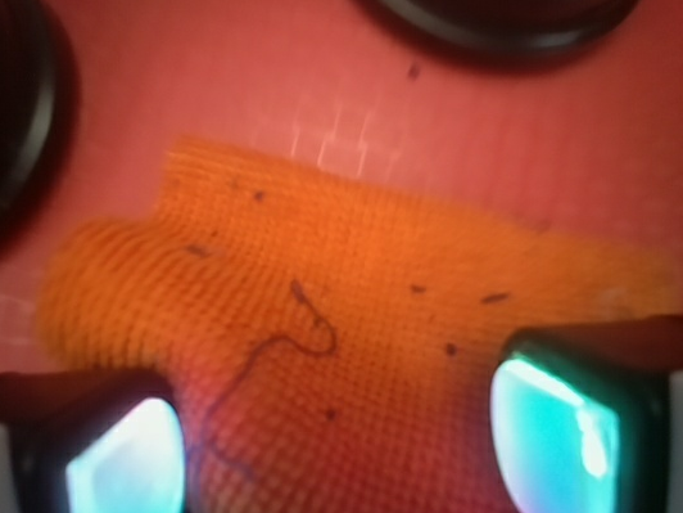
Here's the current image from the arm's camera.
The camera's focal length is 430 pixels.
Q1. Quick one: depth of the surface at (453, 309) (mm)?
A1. 97 millimeters

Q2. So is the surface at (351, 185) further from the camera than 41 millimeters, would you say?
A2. Yep

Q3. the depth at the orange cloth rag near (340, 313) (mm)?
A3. 95 millimeters

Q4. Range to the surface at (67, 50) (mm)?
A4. 99 millimeters

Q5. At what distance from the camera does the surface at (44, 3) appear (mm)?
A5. 99 millimeters

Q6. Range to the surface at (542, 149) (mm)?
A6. 103 millimeters

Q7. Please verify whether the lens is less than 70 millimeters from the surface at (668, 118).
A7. Nope

